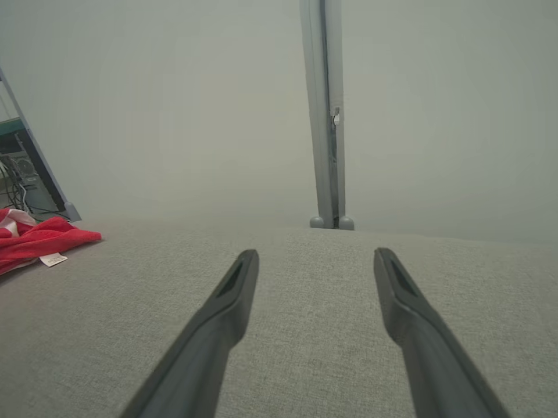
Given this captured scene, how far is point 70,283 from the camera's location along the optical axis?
39.0 centimetres

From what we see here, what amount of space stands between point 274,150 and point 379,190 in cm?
27.3

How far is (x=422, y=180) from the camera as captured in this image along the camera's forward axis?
0.61m

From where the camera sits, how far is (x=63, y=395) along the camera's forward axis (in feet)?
0.79

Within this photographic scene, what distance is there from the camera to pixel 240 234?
0.46 meters

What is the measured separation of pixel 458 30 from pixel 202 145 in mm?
618

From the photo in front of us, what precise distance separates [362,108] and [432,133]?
15.1 cm

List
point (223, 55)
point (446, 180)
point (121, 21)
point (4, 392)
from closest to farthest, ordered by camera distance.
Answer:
point (4, 392)
point (446, 180)
point (223, 55)
point (121, 21)

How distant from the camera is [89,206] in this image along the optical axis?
44.46 inches

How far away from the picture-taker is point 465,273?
0.30m

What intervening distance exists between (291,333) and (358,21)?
56.3 centimetres

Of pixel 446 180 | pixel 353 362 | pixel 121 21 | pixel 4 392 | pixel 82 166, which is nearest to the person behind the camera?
pixel 353 362

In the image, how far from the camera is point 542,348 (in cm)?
20.2

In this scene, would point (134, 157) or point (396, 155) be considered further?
point (134, 157)

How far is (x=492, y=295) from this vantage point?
0.863 feet

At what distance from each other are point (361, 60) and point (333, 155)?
202 mm

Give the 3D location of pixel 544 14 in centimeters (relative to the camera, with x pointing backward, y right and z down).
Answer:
(-42.1, 42.3, -31.7)

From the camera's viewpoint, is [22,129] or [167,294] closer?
[167,294]

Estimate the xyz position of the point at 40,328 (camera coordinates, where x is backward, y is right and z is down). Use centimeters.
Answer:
(-31.7, -25.5, 12.8)

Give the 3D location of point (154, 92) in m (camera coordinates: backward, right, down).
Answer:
(-0.787, -0.313, -0.293)

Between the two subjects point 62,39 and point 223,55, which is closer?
point 223,55

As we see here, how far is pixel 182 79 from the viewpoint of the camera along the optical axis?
0.74 metres

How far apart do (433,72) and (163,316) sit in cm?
59.1
